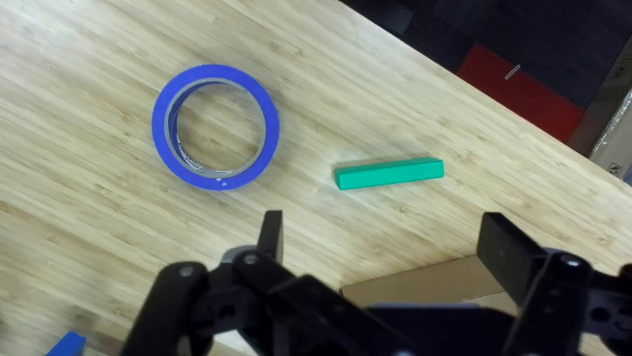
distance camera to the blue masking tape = 11.7 inches
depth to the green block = 12.0 inches
